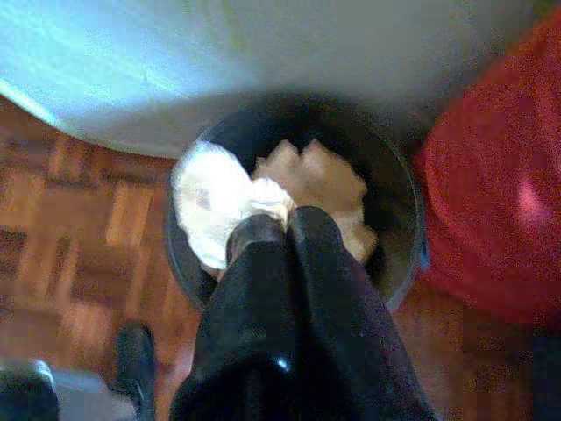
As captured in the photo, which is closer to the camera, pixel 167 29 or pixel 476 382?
pixel 167 29

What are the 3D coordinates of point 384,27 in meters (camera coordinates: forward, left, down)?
(0.373, -0.113, -0.189)

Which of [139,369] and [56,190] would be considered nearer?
[139,369]

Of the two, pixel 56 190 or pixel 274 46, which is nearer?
pixel 274 46

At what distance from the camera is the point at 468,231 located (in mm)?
386

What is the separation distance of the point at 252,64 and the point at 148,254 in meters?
0.450

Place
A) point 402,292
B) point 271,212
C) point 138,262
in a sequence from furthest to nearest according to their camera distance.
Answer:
point 138,262
point 402,292
point 271,212

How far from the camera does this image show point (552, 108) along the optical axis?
0.244 metres

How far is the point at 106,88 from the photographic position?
55.6 cm

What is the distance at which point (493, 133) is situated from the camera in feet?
0.994

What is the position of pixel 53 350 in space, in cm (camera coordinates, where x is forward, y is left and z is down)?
(70.8, 45.2, 29.0)

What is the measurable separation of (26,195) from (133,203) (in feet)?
0.816

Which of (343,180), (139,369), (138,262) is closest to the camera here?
(343,180)

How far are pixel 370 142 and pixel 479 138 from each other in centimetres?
15.4

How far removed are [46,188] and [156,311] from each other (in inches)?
14.62

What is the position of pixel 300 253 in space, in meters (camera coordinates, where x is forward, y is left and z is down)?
(0.072, -0.004, 0.010)

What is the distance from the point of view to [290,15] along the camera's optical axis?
37.5 cm

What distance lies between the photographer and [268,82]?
49.1cm

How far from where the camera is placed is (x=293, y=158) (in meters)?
0.521

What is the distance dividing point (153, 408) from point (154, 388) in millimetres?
32

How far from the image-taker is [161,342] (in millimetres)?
683

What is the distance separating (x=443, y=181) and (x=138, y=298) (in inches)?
23.71

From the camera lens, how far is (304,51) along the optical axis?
0.425m
